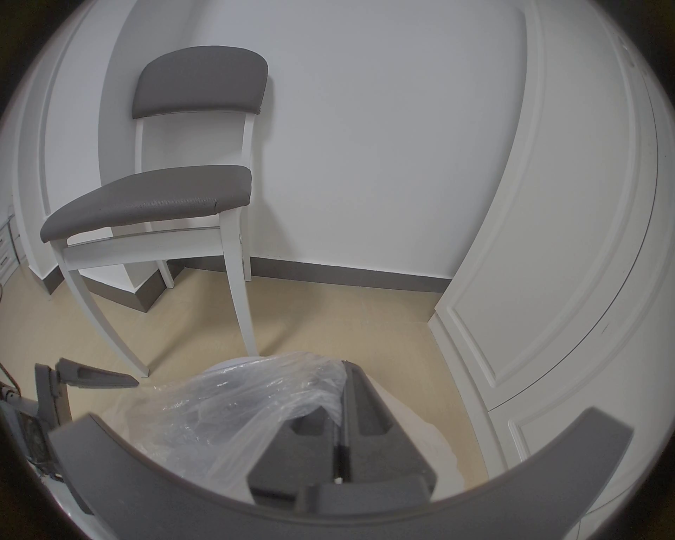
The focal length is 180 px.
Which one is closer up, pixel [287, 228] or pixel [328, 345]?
That would be pixel [328, 345].

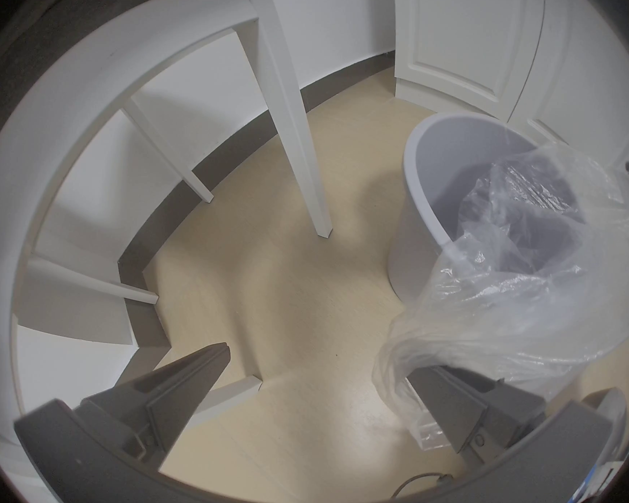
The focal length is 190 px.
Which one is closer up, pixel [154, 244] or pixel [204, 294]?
That would be pixel [204, 294].

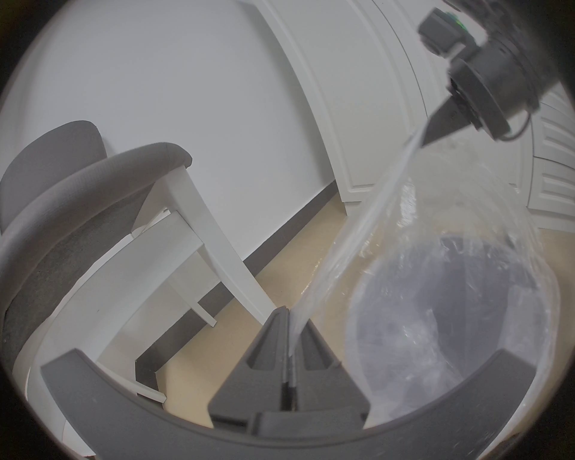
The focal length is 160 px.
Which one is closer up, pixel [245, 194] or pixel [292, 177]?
That would be pixel [245, 194].

